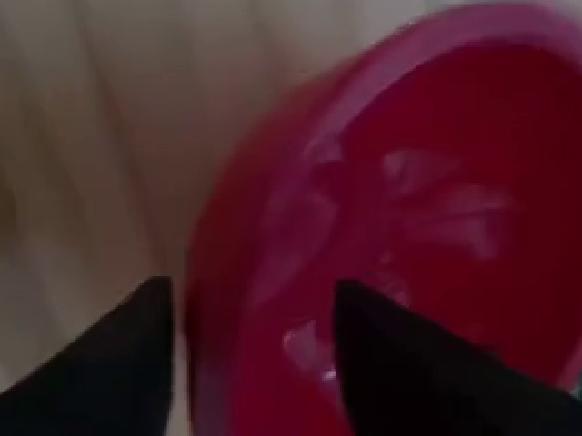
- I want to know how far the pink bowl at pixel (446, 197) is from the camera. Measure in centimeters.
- Its depth is about 14.7cm.
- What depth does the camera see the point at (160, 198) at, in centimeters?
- The point at (160, 198) sits about 13.4cm away.
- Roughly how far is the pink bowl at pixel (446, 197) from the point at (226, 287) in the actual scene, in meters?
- My estimate is 0.075m.
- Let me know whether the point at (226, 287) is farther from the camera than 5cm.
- yes
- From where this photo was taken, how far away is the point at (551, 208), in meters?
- About 0.149m from the camera.
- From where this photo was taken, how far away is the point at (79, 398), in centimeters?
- Its depth is about 6.1cm.
